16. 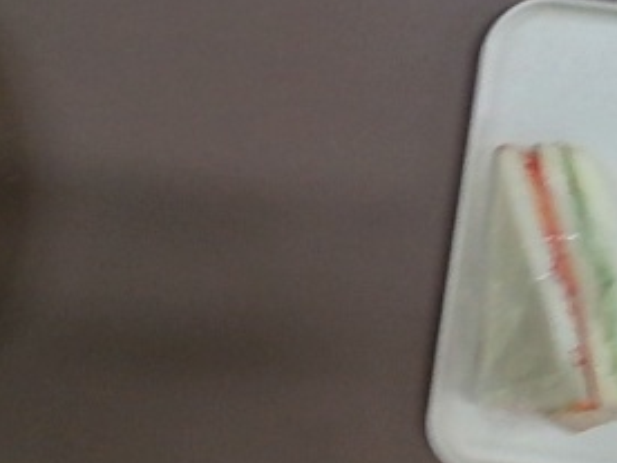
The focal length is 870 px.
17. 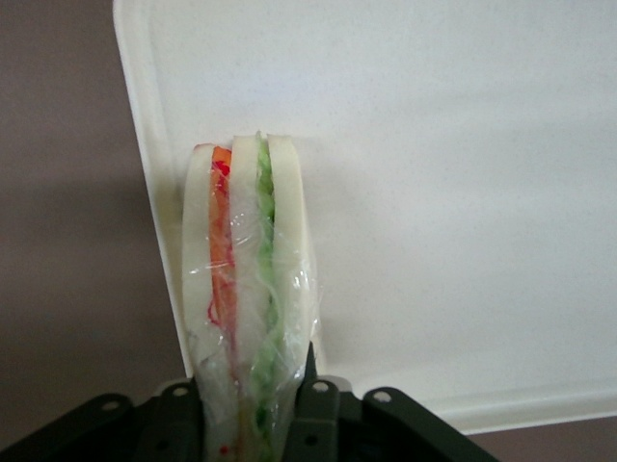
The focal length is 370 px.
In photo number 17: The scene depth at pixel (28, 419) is 215 mm.
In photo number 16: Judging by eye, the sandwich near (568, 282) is 425 mm from the camera.
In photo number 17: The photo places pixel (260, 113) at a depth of 178 mm.
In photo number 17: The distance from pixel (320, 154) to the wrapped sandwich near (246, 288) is 85 mm.
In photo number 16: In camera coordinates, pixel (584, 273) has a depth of 427 mm.
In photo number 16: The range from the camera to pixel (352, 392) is 496 mm.
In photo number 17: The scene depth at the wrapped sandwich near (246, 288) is 128 mm.
